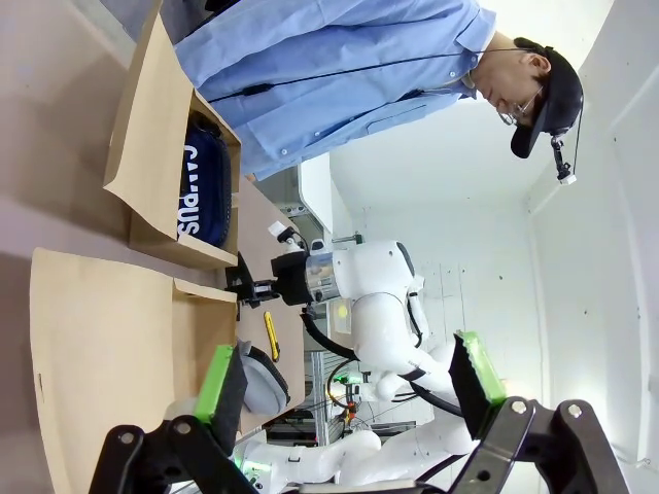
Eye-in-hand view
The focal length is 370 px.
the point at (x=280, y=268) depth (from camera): 66.1 cm.
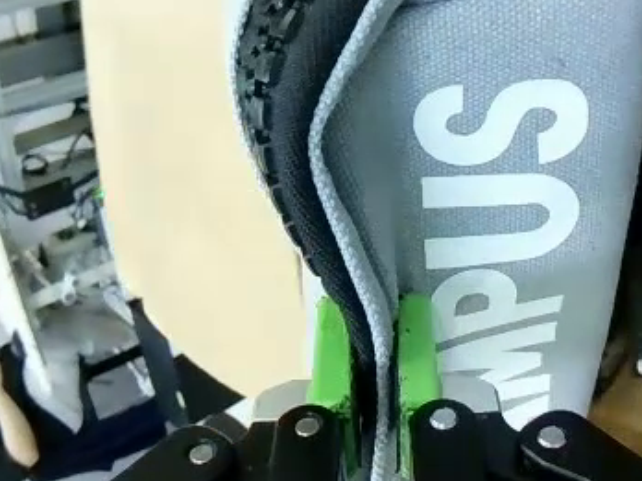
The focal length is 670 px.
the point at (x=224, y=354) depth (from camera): 33.5 cm.
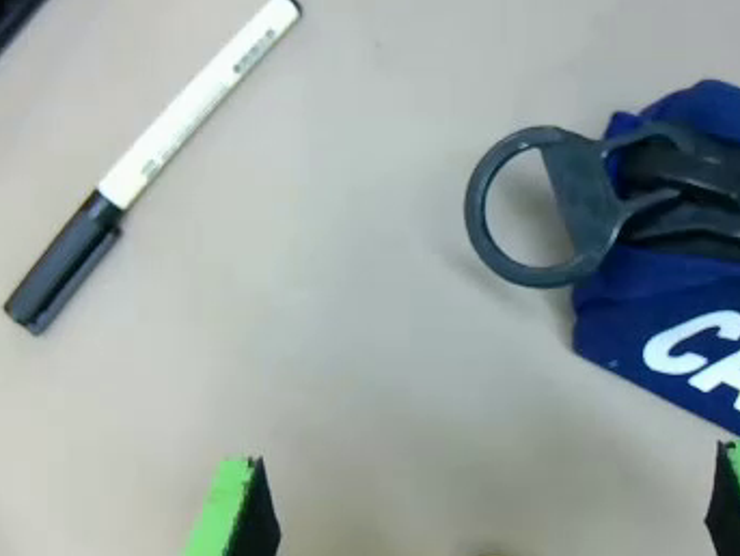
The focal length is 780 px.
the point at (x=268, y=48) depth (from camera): 25.5 cm.
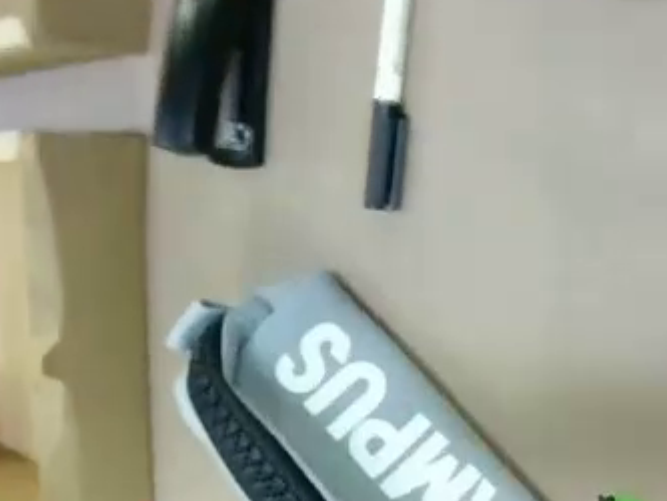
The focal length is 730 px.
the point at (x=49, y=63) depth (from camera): 42.4 cm.
